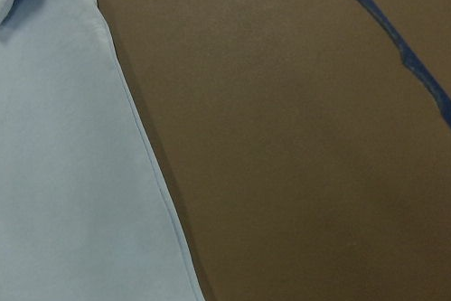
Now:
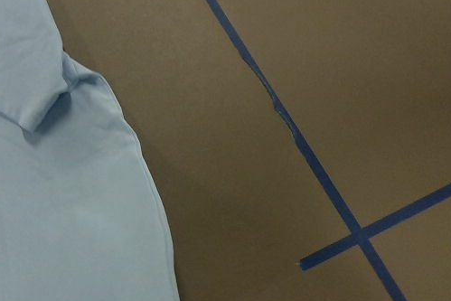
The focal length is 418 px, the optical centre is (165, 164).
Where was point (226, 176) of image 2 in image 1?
[328, 172]
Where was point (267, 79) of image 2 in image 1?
[390, 20]
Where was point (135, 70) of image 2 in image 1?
[189, 26]
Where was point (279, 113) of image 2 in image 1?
[412, 70]
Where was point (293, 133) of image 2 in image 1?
[437, 100]
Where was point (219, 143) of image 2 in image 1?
[315, 122]
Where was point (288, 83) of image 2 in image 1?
[426, 22]
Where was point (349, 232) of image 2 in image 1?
out of view
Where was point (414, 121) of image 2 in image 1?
out of view
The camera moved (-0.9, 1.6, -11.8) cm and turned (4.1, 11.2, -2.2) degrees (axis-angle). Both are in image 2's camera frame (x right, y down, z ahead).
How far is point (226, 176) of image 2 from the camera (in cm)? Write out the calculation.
Same point in image 1: (328, 172)
Lens distortion: small
Corrected for the turn = (328, 172) rotated by (-4.1, -11.2, 2.2) degrees = (239, 205)
Shift in y = 205 - 176 = 29 px
Pixels from centre = 205 - 164 = 41 px
Depth = (focal length · move down - pixels from centre · move ahead) / shift = (418 · 1.6 - 41 · (-11.8)) / 29 = (668.8 - (-483.8)) / 29 = 1152.6 / 29 = 39.7 cm
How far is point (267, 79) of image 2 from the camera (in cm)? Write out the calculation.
Same point in image 1: (390, 20)
Lens distortion: small
Corrected for the turn = (390, 20) rotated by (-4.1, -11.2, 2.2) degrees = (294, 69)
Shift in x = 294 - 267 = 27 px
Pixels from centre = 294 - 165 = 129 px
Depth = (focal length · move right - pixels from centre · move ahead) / shift = (418 · (-0.9) - 129 · (-11.8)) / 27 = (-376.2 - (-1522.2)) / 27 = 1146 / 27 = 42.4 cm
